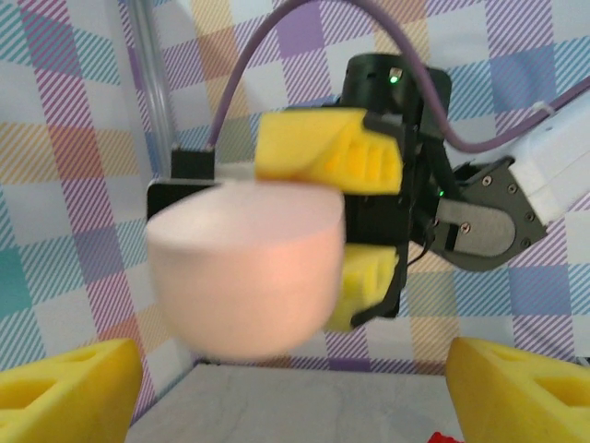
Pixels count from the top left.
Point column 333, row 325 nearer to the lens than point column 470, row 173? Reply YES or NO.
YES
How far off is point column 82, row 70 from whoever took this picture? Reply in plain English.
About 0.637m.
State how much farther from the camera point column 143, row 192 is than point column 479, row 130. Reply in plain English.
I'd say 0.142m.
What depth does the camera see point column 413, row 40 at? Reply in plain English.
Point column 413, row 40 sits about 0.617m away.
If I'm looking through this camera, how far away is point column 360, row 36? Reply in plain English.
0.643m or so.
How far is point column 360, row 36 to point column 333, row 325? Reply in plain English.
They're about 0.654m apart.
